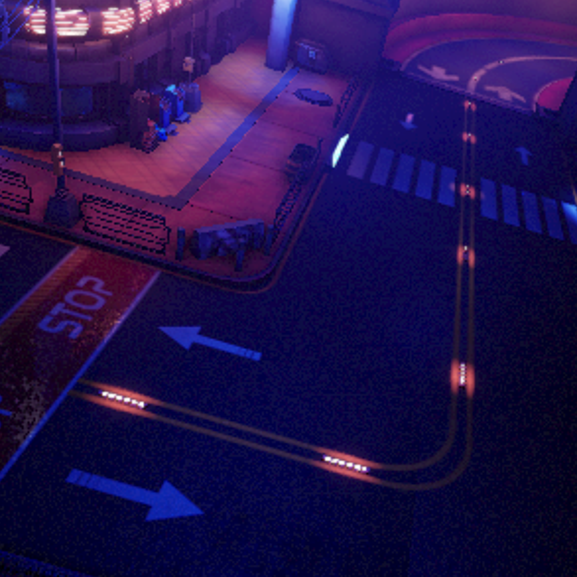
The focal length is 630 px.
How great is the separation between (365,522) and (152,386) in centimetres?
631

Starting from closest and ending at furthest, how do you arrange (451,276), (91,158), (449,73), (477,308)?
(477,308), (451,276), (91,158), (449,73)

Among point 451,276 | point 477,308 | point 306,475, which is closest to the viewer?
point 306,475

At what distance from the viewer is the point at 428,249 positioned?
25081mm

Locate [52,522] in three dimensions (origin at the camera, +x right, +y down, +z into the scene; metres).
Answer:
(-4.66, 4.67, 12.16)

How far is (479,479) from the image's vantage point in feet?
49.6

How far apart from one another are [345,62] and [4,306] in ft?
97.2

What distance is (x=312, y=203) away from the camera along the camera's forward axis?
2629cm

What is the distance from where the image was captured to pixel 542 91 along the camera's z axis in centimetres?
4957

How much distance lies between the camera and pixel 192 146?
2793cm

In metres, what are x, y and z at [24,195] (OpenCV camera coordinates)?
(-8.43, -2.72, 22.02)

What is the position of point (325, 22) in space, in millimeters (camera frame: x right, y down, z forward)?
(2401, -14992, 40524)

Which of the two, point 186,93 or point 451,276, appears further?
point 186,93

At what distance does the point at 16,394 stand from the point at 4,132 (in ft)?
41.7

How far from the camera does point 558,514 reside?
1455cm

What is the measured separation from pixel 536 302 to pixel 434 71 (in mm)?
28834

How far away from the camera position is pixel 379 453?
15.3 metres

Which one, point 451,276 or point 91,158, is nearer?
point 451,276

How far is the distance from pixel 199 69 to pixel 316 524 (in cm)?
2758

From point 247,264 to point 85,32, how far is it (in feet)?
30.5

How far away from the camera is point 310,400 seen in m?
16.5

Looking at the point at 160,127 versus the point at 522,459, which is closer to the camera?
the point at 522,459

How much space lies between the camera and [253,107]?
109ft
